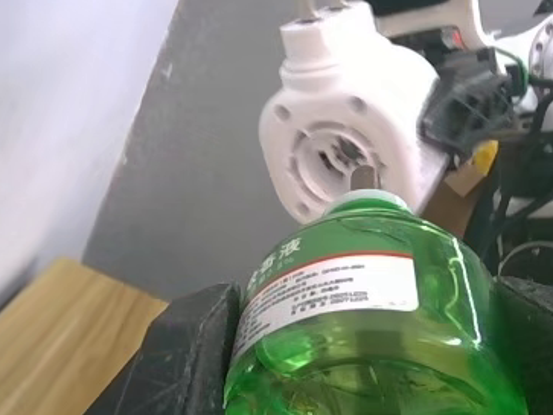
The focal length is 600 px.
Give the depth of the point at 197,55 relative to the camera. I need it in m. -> 0.716
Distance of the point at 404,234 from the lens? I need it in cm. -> 9.2
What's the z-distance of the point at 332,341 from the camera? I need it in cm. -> 7.7
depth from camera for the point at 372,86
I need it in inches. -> 7.8
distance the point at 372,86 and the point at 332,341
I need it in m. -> 0.135
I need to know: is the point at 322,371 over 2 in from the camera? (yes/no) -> yes
